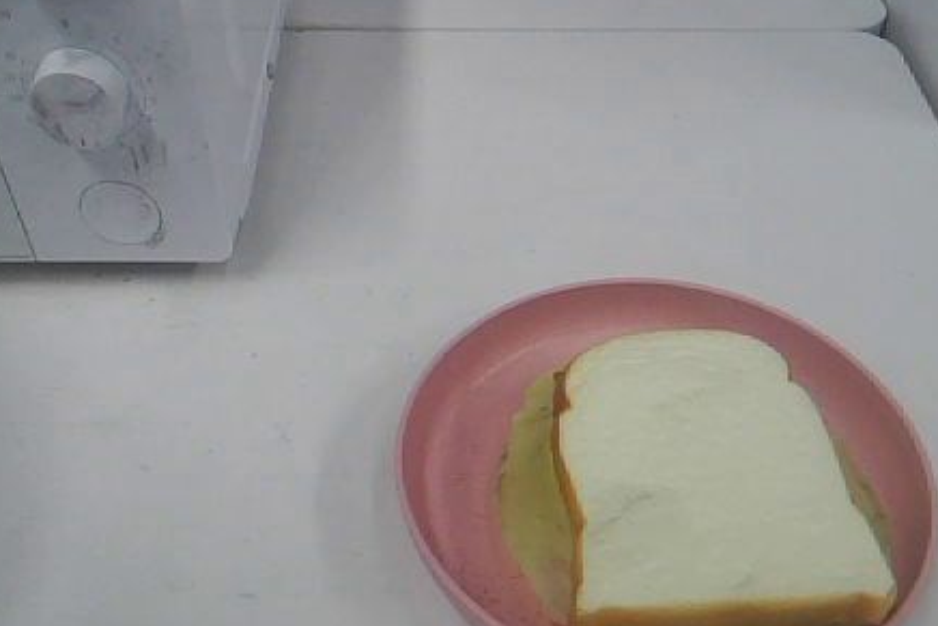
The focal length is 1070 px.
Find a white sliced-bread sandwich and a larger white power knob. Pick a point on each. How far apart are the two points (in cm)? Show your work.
White sliced-bread sandwich: at (717, 523), depth ≈ 37.3 cm
Larger white power knob: at (82, 93), depth ≈ 42.8 cm
Gap in the image plane ≈ 29.0 cm
Depth gap = 42.8 − 37.3 = 5.5 cm
Straight-line distance = √(gap in the image plane² + depth gap²) = √(29.0² + 5.5²) = 29.5 cm
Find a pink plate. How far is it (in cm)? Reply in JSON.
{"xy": [455, 431], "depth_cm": 45.0}
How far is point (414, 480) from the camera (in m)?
0.42
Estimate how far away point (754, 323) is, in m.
0.47
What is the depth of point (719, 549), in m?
0.37
